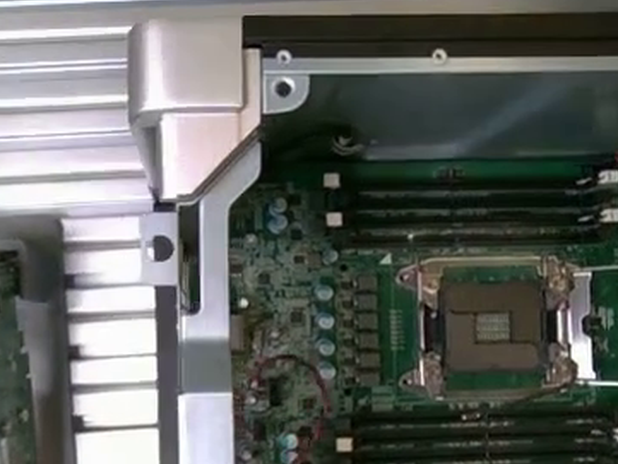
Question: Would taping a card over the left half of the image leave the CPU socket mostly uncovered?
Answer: yes

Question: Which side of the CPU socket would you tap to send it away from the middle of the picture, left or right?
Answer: left

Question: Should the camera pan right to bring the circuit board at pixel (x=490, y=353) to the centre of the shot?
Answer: yes

